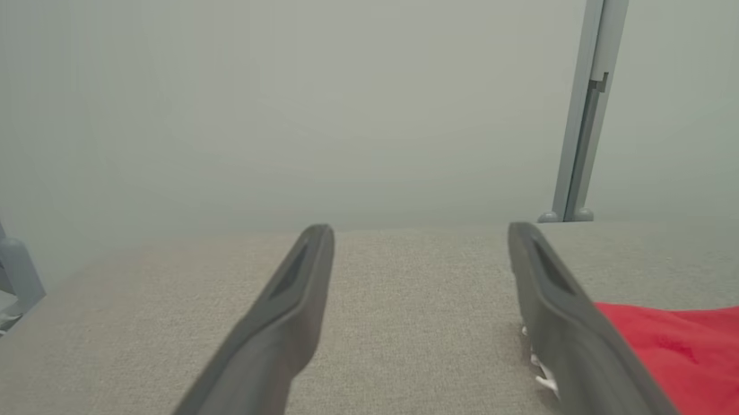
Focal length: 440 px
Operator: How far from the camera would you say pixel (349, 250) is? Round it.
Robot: approximately 48 cm
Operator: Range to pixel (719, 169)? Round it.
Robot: approximately 78 cm
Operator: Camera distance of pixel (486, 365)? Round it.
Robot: approximately 31 cm
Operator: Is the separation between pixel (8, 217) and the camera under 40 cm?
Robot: no
